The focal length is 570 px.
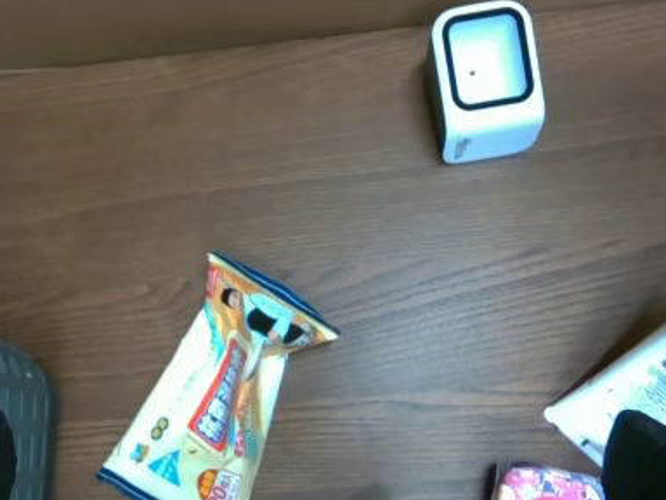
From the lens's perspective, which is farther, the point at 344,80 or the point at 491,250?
the point at 344,80

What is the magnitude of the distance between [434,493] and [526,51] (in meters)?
0.390

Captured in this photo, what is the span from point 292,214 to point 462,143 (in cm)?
17.3

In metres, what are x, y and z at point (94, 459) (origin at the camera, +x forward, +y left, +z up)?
(0.491, 0.213, -0.187)

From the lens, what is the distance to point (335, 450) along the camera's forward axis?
0.491 metres

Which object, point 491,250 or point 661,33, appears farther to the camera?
point 661,33

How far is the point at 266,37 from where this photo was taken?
2.013 ft

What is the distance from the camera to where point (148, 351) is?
0.517m

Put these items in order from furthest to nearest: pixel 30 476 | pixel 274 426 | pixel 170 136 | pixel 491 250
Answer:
pixel 170 136 → pixel 491 250 → pixel 274 426 → pixel 30 476

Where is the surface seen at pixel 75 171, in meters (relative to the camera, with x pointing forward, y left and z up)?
(0.573, 0.270, 0.083)

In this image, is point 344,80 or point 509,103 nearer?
point 509,103

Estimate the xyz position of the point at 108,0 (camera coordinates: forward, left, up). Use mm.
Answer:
(549, 227, 251)

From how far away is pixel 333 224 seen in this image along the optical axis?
0.548 metres

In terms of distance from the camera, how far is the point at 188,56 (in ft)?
1.997

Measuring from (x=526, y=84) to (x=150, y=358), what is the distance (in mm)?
422

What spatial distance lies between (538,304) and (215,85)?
39.2 centimetres

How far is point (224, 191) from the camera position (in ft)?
1.843

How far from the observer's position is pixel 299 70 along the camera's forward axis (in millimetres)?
598

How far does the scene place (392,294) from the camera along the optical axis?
52.8cm

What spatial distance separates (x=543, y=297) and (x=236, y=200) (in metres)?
0.304

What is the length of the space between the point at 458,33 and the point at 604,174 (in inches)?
7.77

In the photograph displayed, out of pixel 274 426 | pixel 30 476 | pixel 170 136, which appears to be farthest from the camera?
pixel 170 136

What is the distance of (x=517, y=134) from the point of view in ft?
1.719
